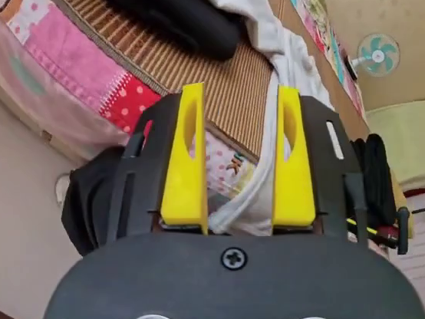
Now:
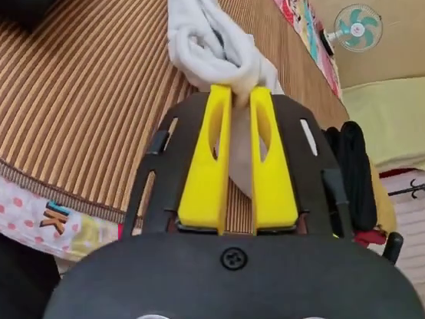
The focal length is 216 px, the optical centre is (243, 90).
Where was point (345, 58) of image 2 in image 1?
[368, 83]
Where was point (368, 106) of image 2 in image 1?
[390, 128]
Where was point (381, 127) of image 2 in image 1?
[401, 145]
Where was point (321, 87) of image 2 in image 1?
[347, 107]
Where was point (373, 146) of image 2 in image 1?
[394, 163]
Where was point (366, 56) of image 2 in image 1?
[386, 80]
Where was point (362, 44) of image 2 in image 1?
[382, 69]
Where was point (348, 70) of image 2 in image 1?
[371, 94]
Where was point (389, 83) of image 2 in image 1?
[408, 104]
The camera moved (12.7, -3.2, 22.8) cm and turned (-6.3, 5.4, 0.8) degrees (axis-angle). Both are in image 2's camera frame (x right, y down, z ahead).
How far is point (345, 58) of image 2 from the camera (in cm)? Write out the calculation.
Match in image 1: (368, 83)
Lens distortion: too large to triangulate
Estimated depth ≈ 223.4 cm
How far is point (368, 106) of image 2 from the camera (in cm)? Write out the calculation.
Match in image 1: (390, 128)
Lens distortion: too large to triangulate
Estimated depth ≈ 233.5 cm
